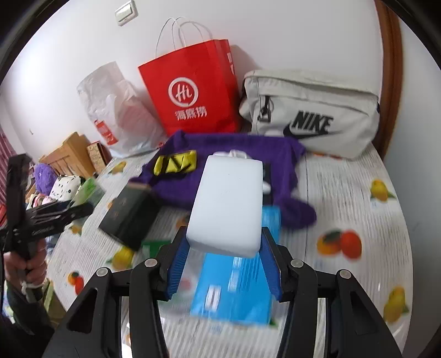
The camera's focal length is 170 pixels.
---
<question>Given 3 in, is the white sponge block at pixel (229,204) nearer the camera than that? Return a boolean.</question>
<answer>false</answer>
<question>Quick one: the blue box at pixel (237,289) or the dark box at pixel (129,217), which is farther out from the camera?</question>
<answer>dark box</answer>
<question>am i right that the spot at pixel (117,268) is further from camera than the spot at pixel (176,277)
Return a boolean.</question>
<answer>true</answer>
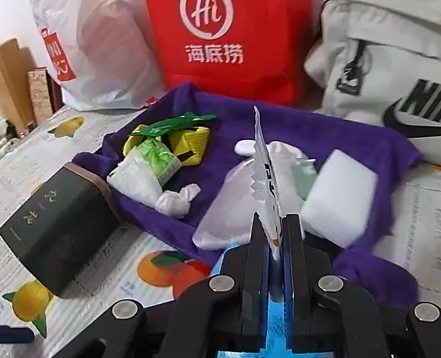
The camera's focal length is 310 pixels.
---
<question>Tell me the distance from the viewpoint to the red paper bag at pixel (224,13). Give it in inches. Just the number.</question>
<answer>14.3</answer>
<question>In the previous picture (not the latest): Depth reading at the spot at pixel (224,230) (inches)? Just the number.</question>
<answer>4.2</answer>
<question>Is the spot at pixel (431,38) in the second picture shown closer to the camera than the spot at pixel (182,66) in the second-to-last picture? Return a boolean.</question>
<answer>true</answer>
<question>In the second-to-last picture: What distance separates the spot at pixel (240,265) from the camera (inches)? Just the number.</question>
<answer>6.9</answer>
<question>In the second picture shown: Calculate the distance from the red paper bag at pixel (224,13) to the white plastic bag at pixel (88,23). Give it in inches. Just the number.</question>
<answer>8.7</answer>
